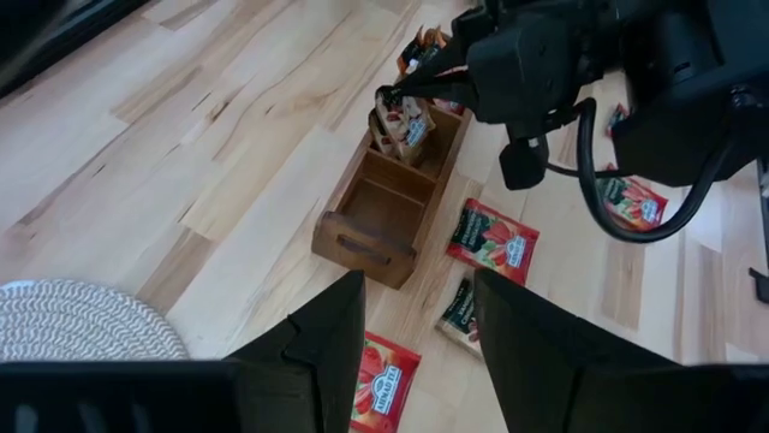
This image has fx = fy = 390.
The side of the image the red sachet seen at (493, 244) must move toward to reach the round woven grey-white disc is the left.
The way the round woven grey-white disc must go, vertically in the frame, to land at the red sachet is up.
